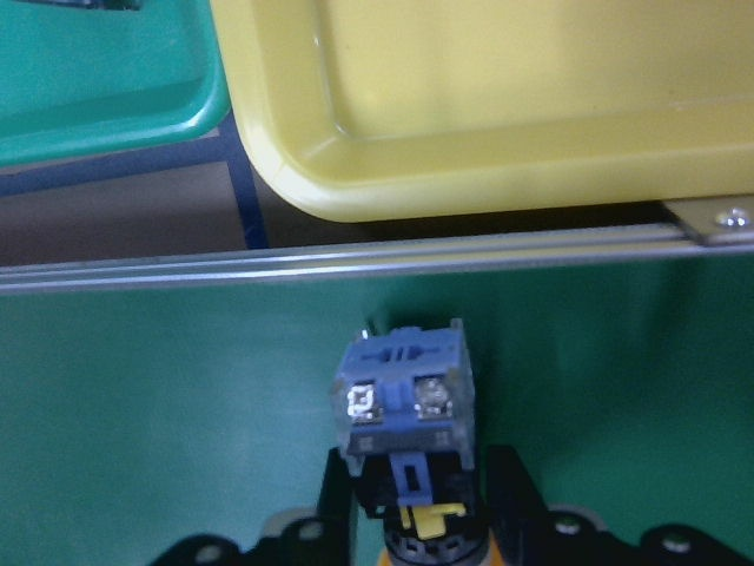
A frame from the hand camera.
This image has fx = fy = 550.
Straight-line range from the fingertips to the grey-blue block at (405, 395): 51 millimetres.
